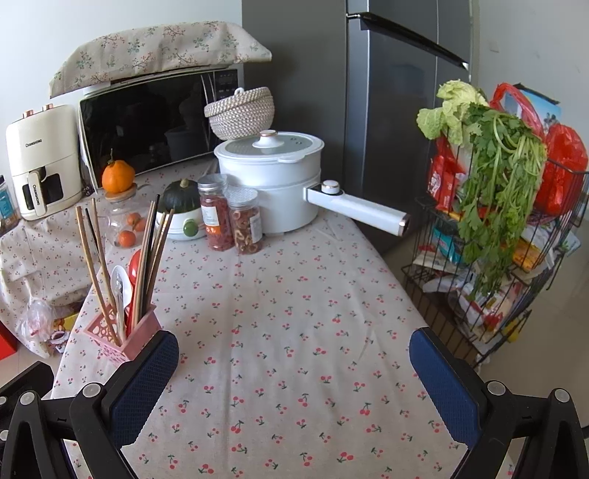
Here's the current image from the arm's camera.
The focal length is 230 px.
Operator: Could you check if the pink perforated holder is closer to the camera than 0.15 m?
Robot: No
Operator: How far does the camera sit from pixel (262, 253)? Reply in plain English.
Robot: Pixel (262, 253) has a depth from the camera of 0.550 m.
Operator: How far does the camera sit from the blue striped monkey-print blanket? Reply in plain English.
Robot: I'd need a view that shows the blue striped monkey-print blanket, and this one doesn't.
